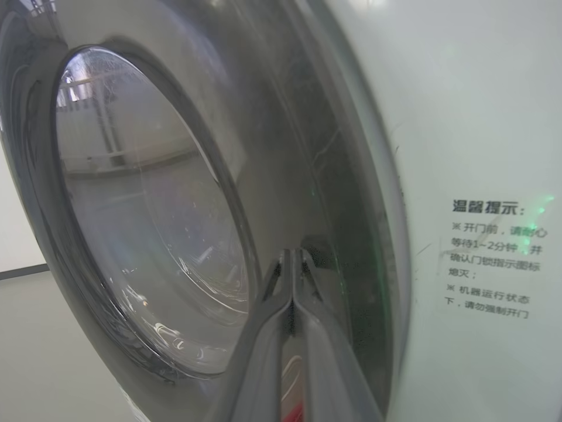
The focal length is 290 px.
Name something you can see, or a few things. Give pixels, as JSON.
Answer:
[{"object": "text label", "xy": [494, 258]}]

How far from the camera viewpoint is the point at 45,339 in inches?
32.46

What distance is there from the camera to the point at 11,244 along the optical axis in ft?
3.771

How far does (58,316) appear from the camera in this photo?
0.918 m

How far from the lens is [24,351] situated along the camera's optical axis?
0.785m

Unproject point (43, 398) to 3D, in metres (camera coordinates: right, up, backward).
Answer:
(-0.546, -0.431, -0.637)

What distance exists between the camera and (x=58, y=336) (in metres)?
0.832

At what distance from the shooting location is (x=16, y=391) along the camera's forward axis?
0.654 metres

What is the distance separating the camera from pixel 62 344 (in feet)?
2.619

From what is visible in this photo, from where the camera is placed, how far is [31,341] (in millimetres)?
822
